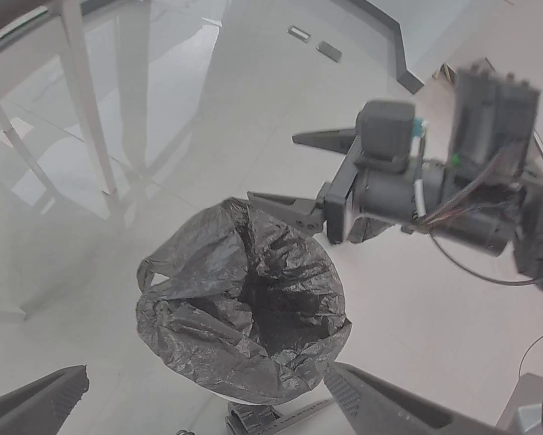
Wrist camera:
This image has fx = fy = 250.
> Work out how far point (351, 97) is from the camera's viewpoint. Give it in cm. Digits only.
104.4
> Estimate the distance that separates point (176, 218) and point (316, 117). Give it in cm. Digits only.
61.7
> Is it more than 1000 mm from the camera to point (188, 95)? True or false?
False.
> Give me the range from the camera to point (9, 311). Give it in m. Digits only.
0.251
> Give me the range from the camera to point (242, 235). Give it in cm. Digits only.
30.9
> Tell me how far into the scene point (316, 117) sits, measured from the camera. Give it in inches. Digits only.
34.5
